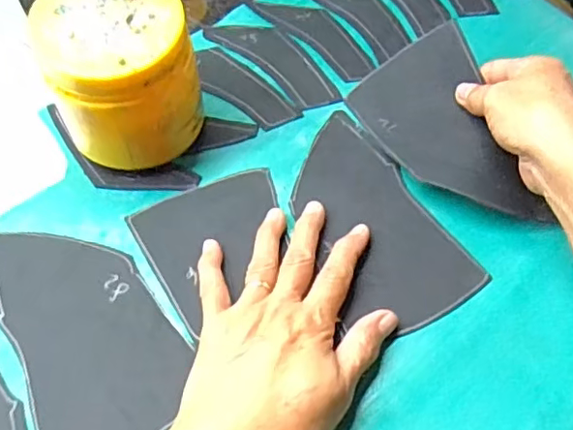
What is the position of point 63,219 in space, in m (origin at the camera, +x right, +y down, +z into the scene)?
(-0.146, 0.003, 0.402)

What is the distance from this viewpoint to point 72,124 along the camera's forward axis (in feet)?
1.340

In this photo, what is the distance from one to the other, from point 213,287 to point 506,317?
17.7 centimetres

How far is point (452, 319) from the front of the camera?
0.356 m

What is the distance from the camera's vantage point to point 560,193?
1.060ft

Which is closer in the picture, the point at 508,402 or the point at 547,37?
the point at 508,402

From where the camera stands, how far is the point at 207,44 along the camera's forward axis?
49.4 cm

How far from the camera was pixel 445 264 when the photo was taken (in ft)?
1.236

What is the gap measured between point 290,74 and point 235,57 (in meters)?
0.049

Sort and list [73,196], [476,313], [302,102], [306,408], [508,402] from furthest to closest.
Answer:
[302,102]
[73,196]
[476,313]
[508,402]
[306,408]

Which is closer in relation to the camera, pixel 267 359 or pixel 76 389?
pixel 267 359

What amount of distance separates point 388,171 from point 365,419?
17.3 cm

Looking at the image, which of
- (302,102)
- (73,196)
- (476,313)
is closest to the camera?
(476,313)

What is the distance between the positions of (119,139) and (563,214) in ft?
0.904

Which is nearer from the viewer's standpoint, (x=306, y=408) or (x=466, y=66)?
(x=306, y=408)

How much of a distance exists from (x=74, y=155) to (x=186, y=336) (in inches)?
6.45

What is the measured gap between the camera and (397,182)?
41.3 cm

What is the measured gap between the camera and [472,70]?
1.369 feet

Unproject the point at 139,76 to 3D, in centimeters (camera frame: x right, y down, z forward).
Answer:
(-8.6, -8.1, 35.6)

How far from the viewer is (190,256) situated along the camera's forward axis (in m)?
0.388

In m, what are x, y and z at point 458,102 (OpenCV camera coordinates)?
(0.122, -0.080, 0.418)

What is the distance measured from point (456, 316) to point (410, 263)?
4.4 centimetres

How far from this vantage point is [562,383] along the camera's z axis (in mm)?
325
